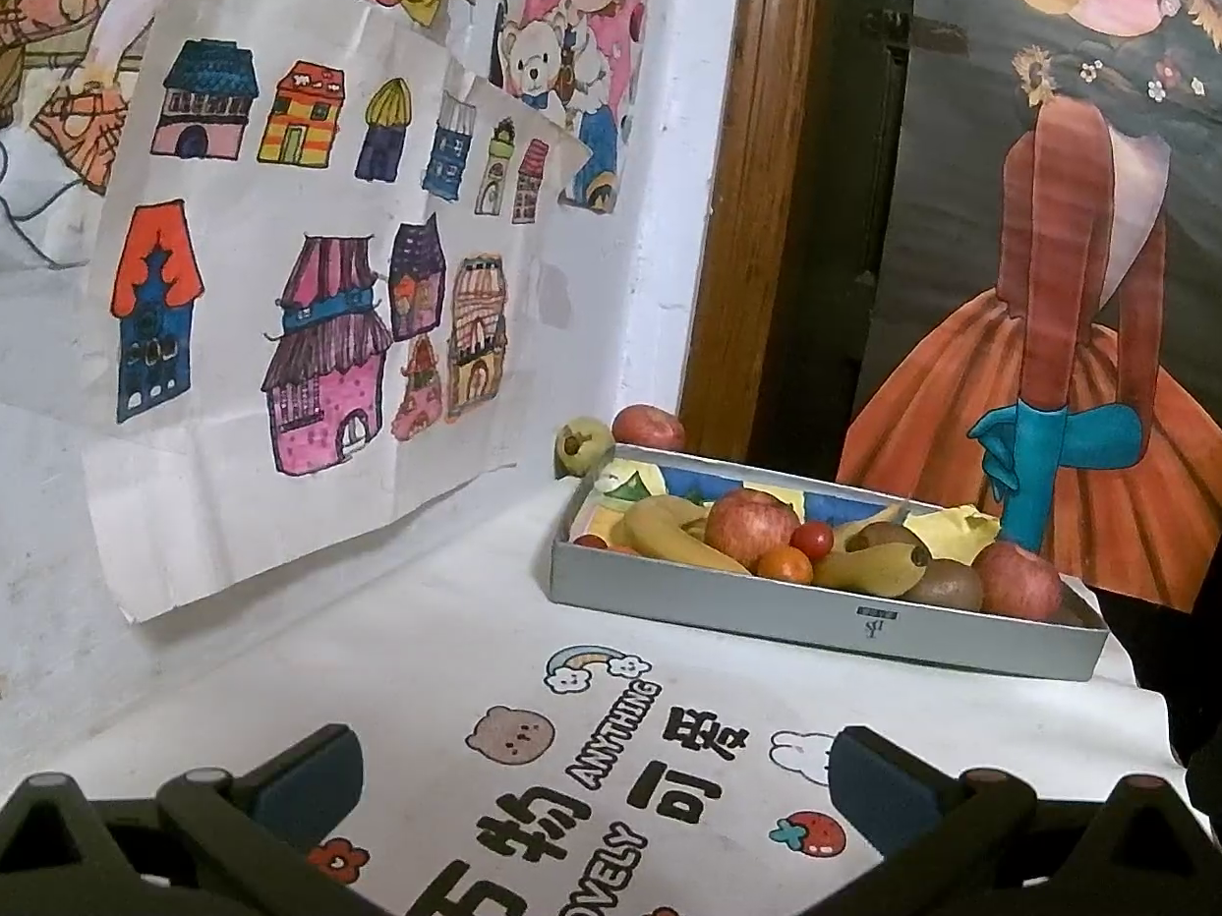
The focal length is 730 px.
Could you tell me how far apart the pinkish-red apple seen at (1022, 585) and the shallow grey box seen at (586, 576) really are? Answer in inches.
10.7 in
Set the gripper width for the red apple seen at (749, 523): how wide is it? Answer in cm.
4.9 cm
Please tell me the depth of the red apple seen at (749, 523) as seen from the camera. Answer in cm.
43.4 cm
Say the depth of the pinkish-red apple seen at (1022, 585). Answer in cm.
39.9 cm
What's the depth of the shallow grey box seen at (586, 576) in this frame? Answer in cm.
40.2 cm
